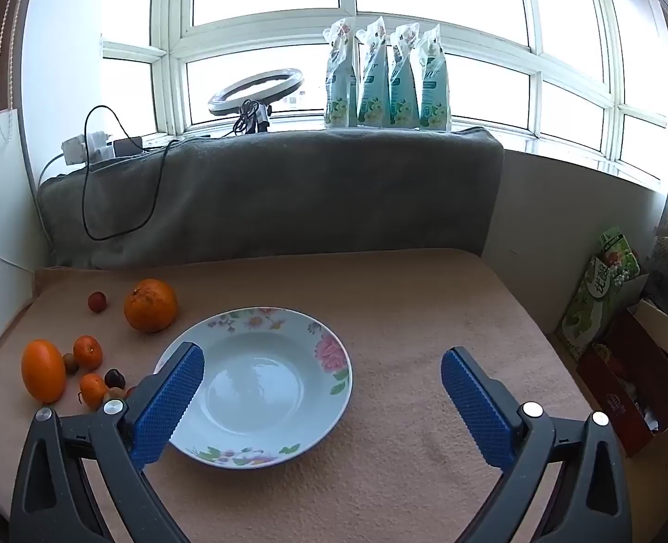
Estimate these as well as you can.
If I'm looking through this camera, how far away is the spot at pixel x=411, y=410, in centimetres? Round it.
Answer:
Approximately 22 cm
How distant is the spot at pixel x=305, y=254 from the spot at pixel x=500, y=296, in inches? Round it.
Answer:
Approximately 11 in
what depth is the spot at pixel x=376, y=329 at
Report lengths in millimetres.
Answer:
Approximately 310 mm
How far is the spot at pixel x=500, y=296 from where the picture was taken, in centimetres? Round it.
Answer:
Approximately 34 cm
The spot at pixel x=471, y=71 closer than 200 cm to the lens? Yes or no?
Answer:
Yes
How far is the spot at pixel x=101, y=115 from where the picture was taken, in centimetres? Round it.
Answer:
Approximately 49 cm
